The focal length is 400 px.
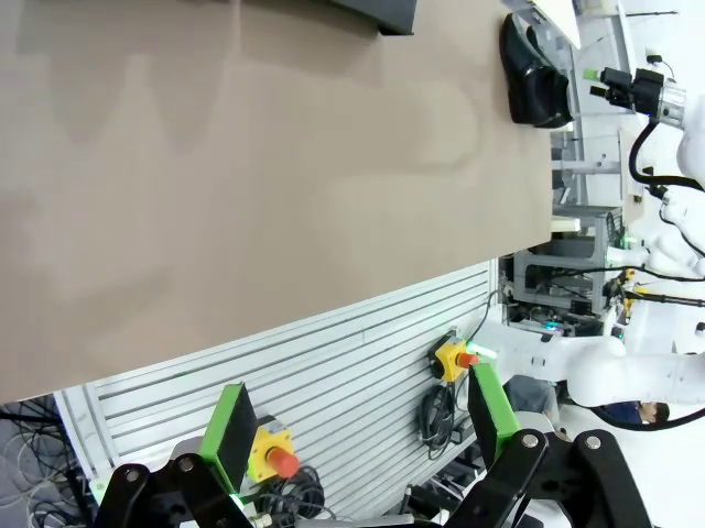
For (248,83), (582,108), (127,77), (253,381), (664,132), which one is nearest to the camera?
(127,77)

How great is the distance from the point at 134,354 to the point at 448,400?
789mm

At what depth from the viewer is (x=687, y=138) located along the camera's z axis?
51.0 centimetres

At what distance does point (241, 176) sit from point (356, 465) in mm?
654

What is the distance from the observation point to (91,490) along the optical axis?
410 millimetres

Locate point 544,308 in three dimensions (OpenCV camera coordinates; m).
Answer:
(1.393, 0.280, 2.713)

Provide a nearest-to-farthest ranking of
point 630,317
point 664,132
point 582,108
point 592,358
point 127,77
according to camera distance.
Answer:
point 127,77
point 592,358
point 630,317
point 664,132
point 582,108

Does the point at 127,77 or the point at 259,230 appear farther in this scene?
the point at 259,230

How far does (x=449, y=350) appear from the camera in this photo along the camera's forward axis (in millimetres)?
867

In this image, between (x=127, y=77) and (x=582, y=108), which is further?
(x=582, y=108)

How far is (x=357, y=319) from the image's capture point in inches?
28.71

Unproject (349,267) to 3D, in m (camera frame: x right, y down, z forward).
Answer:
(-0.007, -0.003, 0.512)

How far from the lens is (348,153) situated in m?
0.49

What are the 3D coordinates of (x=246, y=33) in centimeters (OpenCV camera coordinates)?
(-11.8, -25.6, 36.7)

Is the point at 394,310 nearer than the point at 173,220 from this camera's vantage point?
No

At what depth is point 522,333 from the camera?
3.038ft

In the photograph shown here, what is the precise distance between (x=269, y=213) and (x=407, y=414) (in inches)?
24.98

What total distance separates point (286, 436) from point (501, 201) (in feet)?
1.98

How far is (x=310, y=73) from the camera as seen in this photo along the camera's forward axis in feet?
1.41

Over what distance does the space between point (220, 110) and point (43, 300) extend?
0.25 m

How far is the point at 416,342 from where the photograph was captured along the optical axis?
2.822 ft

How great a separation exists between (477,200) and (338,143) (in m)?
0.34

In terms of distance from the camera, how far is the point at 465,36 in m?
0.64
